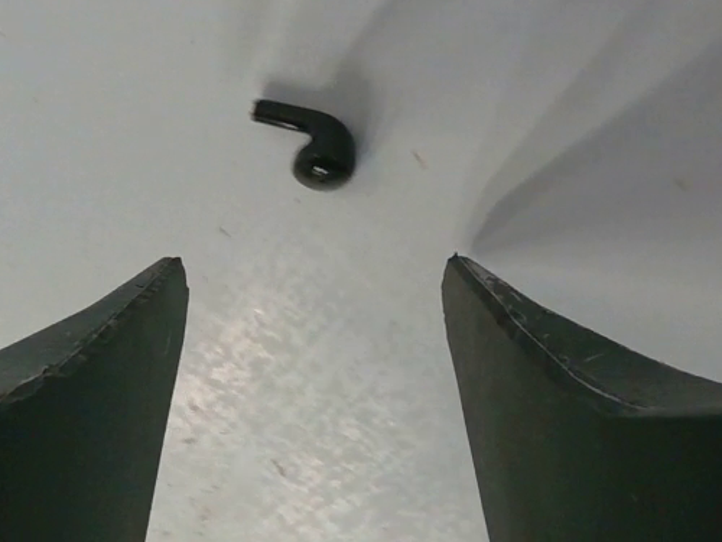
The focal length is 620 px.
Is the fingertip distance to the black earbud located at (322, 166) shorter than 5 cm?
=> Yes.
